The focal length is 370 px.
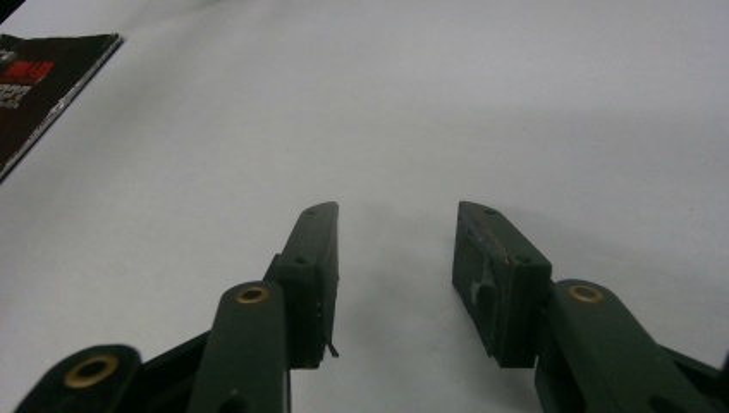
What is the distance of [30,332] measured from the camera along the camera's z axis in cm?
16.4

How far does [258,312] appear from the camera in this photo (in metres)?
0.062

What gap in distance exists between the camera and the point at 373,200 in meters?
0.137

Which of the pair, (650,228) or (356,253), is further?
(356,253)

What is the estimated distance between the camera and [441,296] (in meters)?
0.112

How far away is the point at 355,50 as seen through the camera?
7.22 inches

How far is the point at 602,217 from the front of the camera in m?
0.108

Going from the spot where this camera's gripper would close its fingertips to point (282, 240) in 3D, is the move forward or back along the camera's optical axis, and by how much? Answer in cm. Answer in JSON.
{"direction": "forward", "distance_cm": 2.6}

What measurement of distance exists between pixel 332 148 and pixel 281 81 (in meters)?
0.061

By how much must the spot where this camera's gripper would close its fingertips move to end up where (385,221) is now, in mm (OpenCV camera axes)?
(-1, -4, 19)

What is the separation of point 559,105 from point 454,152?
39mm

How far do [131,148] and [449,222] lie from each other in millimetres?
185

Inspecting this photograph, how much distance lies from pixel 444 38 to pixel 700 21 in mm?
89

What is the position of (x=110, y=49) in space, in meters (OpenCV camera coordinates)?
(-0.193, -0.122, 0.283)

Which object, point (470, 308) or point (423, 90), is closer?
point (470, 308)

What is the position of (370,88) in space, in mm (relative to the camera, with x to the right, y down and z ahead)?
(3, -53, 166)

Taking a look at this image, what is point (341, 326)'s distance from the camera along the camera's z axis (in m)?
0.118

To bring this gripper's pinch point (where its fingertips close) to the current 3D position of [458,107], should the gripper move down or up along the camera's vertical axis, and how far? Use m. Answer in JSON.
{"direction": "up", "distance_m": 0.047}

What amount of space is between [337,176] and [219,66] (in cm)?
12.6

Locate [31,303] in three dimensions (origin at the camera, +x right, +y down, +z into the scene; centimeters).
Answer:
(-15.6, 4.5, 17.4)

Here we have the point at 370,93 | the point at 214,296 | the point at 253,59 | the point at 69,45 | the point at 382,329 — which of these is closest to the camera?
the point at 382,329

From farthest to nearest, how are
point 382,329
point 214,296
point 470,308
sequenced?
point 214,296 > point 382,329 > point 470,308

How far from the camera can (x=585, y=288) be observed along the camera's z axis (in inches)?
2.59

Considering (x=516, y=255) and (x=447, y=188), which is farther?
(x=447, y=188)

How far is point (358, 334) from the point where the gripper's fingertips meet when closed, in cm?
3.2

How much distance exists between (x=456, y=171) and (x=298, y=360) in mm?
85

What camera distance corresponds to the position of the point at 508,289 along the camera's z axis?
0.223 ft
